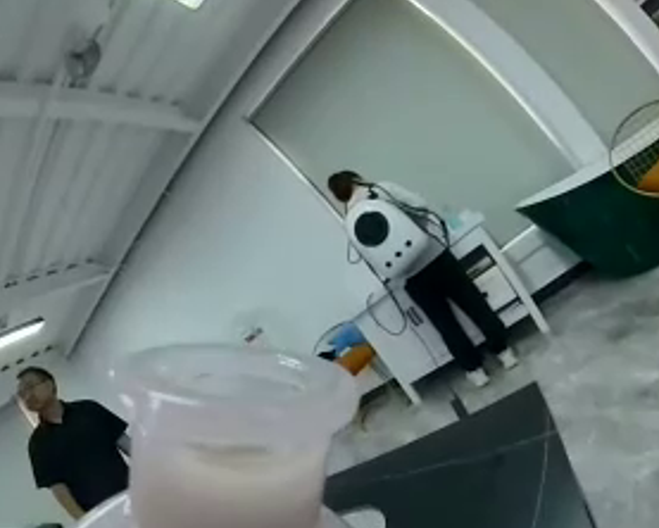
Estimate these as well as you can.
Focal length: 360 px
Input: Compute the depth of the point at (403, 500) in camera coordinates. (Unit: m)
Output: ~0.34 m
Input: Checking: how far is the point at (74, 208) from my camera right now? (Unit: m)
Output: ~2.56 m
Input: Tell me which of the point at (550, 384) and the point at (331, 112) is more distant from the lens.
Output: the point at (331, 112)
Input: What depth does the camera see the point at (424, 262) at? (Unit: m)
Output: ~2.03 m
